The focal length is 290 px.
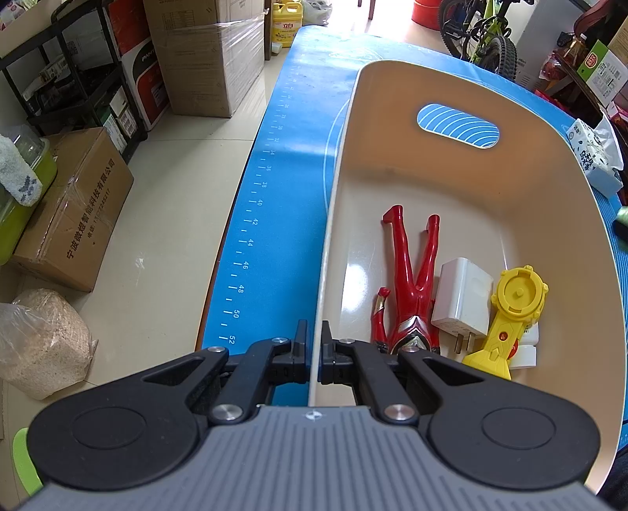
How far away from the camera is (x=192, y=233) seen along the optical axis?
0.728 metres

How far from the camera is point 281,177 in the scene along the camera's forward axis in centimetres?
26.7

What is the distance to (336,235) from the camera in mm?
238

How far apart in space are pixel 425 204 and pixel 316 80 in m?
0.223

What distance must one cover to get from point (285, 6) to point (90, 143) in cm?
104.7

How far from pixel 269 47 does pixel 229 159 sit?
65.1cm

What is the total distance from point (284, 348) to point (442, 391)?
5.6 cm

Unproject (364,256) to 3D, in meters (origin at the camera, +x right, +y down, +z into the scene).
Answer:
(0.039, -0.001, 0.236)

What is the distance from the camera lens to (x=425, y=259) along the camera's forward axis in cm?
22.0

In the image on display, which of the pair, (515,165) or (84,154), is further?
(84,154)

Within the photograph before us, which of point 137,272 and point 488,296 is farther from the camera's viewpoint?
point 137,272

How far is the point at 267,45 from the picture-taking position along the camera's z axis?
1020 millimetres

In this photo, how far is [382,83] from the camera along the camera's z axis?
188 mm

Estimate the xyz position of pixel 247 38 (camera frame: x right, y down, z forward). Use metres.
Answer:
(-0.237, -0.751, 0.784)

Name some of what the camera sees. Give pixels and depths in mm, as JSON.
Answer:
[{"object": "small white bottle", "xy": [526, 350], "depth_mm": 187}, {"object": "white plug charger", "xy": [463, 298], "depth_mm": 194}, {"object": "blue mat", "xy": [283, 196], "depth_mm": 259}, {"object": "beige bin", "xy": [451, 86], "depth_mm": 184}, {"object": "yellow toy", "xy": [514, 310], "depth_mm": 176}]

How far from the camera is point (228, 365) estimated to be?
0.271 ft

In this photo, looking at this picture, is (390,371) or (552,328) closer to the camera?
(390,371)

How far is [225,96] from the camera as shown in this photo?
2.726 ft
